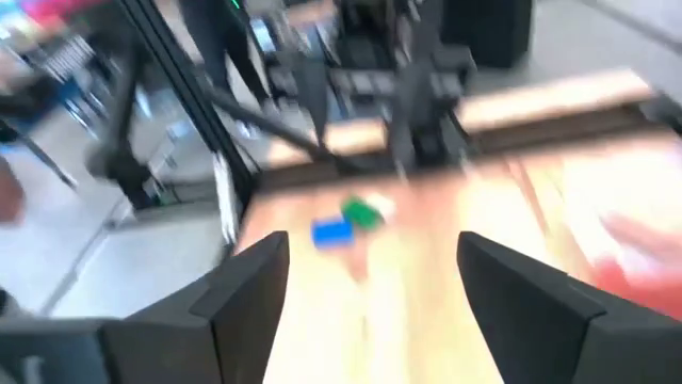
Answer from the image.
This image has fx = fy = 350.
Question: Grasp planning: width of the blue block?
A: 0.047 meters
B: 0.023 meters
Answer: A

Question: Longest side of the blue block — how long?
A: 0.066 meters
B: 0.133 meters
C: 0.033 meters
Answer: A

Question: How far does the blue block lie from the point of view of this shot?
A: 0.544 meters
B: 1.098 meters
Answer: A

